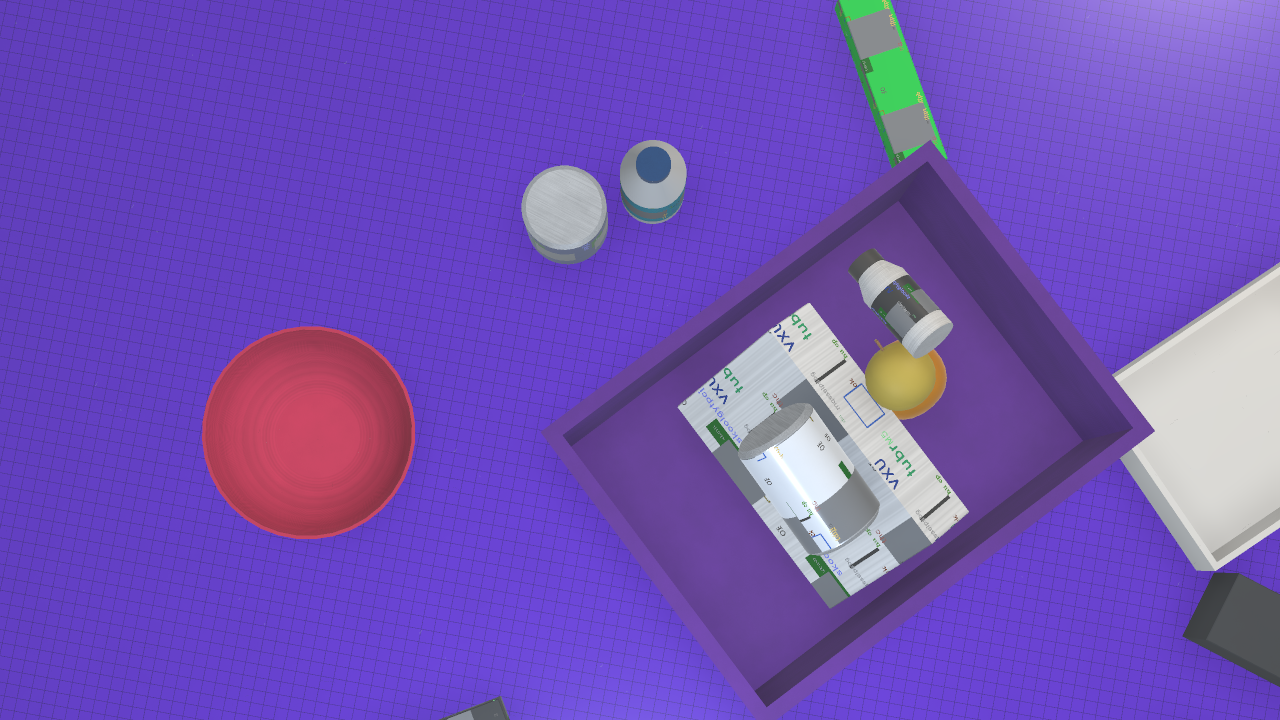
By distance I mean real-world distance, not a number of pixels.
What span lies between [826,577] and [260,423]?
20.77 inches

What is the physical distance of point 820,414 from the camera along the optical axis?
6.476ft

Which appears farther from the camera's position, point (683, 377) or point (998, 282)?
point (683, 377)

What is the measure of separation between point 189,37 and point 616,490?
1.879 ft

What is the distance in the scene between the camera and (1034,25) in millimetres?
2155

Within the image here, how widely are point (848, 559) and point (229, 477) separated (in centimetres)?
55.2

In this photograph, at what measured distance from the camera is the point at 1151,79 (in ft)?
7.056

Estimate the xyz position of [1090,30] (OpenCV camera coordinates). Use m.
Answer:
(0.415, -0.303, 2.154)

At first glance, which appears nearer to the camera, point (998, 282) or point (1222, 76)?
point (998, 282)

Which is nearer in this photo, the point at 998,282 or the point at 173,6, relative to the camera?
the point at 998,282

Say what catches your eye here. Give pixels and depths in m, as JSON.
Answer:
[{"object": "bowl", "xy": [308, 432], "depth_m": 2.119}, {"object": "box", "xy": [858, 429], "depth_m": 1.970}]

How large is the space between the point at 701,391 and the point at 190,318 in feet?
1.555

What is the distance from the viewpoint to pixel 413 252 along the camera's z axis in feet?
7.011

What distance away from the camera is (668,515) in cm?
211.4

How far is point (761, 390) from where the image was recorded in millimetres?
2008

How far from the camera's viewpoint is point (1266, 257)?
2.137m

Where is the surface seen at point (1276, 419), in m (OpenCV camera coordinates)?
(0.577, 0.054, 2.122)

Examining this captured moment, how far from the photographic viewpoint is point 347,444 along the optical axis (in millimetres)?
2118
